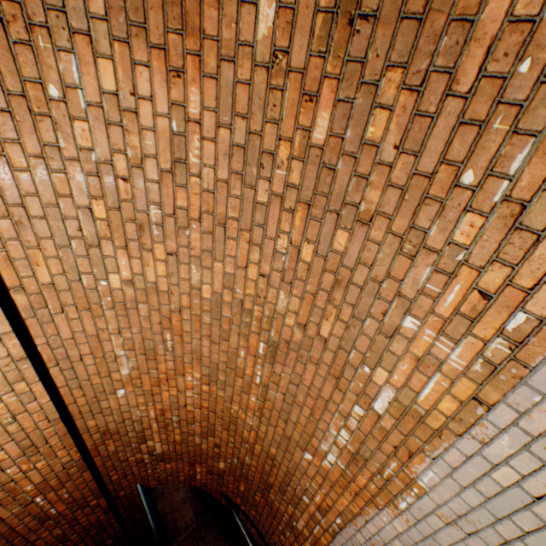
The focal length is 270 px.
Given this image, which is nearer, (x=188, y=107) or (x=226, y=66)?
(x=226, y=66)

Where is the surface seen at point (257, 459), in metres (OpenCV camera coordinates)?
(-0.20, 2.42, 3.54)

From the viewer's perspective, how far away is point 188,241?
2057 mm

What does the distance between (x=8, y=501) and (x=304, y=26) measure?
4.89m

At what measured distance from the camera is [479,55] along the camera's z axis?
3.36ft

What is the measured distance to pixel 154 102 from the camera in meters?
1.56

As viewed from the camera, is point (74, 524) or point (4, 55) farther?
point (74, 524)

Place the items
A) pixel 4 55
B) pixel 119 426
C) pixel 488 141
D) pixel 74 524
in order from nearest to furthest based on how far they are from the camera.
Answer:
pixel 488 141 → pixel 4 55 → pixel 119 426 → pixel 74 524

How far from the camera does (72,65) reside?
4.73 feet

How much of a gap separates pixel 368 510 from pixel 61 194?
3436 mm

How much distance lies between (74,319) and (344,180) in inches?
95.7

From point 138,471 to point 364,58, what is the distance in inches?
219

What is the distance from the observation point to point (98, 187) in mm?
1804

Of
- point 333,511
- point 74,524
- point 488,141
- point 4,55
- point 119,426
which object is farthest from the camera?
point 74,524

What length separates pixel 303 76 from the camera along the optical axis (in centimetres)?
136

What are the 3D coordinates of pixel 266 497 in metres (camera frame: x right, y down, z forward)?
(-0.09, 3.21, 3.89)

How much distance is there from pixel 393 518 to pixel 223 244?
99.3 inches

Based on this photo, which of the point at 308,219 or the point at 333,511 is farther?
the point at 333,511

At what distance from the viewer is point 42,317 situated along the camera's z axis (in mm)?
2223

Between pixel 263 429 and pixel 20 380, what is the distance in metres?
2.36

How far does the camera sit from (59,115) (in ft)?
5.09

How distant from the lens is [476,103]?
107cm

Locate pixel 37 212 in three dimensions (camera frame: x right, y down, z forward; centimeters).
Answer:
(-156, -40, 180)
